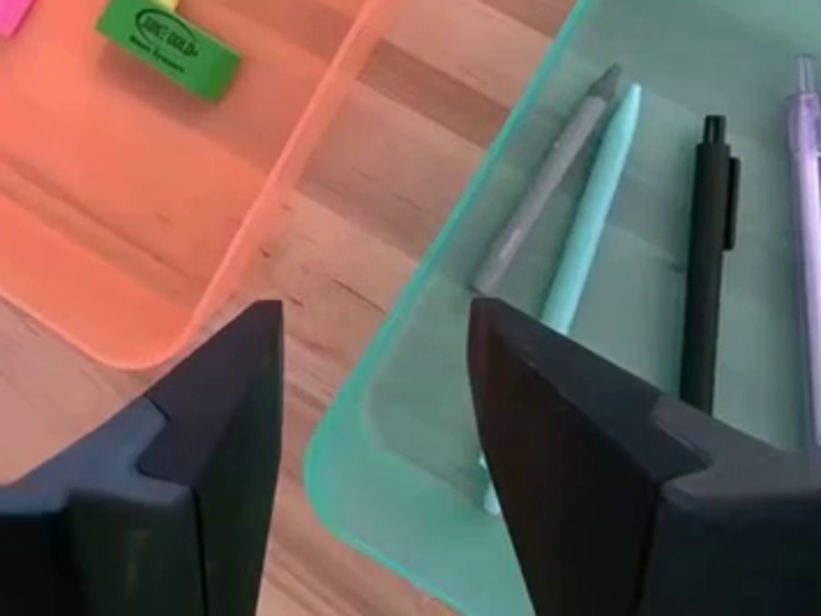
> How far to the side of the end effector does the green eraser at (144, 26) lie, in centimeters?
left: 7.0 cm
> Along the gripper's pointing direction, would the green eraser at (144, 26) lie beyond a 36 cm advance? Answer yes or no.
no
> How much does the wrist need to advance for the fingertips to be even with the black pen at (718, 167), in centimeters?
13.1 cm
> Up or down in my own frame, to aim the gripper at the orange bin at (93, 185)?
down
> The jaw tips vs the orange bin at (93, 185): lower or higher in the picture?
lower
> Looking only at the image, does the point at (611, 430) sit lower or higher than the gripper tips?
lower
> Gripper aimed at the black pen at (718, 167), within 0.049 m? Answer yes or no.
no
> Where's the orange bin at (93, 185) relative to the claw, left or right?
left
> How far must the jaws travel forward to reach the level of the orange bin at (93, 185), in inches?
6.3 in
